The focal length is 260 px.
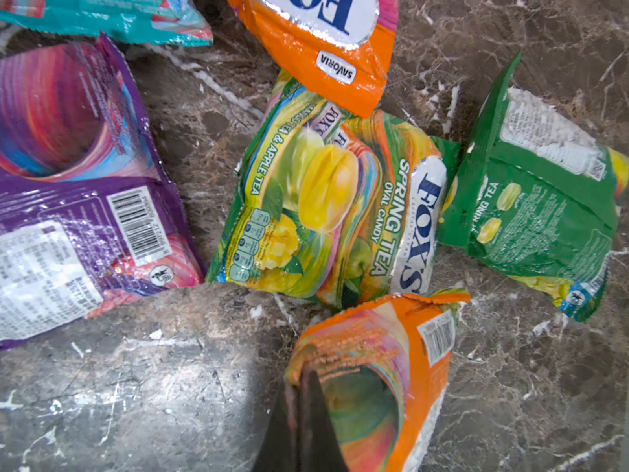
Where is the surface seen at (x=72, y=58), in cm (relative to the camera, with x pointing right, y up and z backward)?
(-11.5, 7.9, -11.8)

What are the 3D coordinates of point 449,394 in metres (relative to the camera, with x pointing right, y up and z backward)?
(0.106, -0.117, -0.216)

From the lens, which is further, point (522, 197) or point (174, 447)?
point (522, 197)

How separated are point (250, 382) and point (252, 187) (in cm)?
11.9

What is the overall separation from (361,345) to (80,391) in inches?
6.56

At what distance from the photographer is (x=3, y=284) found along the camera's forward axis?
112 millimetres

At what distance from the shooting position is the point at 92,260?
0.404 feet

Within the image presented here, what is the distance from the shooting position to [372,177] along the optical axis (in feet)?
0.53

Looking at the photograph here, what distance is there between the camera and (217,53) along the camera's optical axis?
6.52 inches

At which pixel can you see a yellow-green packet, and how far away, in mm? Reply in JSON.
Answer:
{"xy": [331, 205], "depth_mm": 152}

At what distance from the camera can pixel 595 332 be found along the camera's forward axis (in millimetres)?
262

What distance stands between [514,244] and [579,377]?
169mm

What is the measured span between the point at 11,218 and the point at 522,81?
0.36 m

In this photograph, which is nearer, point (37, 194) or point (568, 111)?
point (37, 194)

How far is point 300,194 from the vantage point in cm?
14.9

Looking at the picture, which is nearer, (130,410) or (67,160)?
(67,160)

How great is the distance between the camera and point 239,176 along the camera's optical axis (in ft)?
0.49

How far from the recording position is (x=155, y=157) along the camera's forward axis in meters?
0.14

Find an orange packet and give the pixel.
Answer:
(384, 368)

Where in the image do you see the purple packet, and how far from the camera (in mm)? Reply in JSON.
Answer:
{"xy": [25, 253], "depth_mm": 112}
